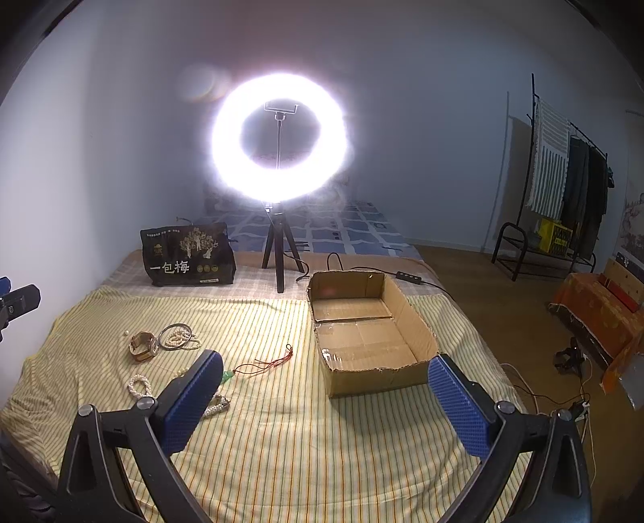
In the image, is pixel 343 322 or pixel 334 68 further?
pixel 334 68

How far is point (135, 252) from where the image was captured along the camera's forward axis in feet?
2.182

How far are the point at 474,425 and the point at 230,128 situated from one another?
1.846 ft

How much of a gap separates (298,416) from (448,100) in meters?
2.140

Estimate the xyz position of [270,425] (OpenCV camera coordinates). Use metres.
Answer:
(-0.068, 0.187, 0.274)

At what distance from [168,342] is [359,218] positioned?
1117mm

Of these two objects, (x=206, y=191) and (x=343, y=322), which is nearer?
(x=343, y=322)

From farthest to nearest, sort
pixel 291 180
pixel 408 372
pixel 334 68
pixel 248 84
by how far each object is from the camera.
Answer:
pixel 334 68
pixel 291 180
pixel 248 84
pixel 408 372

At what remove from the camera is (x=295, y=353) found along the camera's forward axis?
0.391 m

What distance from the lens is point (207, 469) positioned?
202mm

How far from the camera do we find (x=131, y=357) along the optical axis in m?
0.324

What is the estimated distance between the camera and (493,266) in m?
1.698

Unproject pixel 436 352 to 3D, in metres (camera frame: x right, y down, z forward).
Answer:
(0.164, 0.106, 0.325)

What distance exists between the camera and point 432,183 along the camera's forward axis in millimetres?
1710

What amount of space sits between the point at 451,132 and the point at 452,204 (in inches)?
23.95

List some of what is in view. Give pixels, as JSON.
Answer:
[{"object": "clothes rack", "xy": [564, 193]}, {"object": "red cord", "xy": [265, 364]}]

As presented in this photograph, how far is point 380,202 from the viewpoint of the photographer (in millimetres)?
1802

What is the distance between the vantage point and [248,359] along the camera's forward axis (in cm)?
36.9
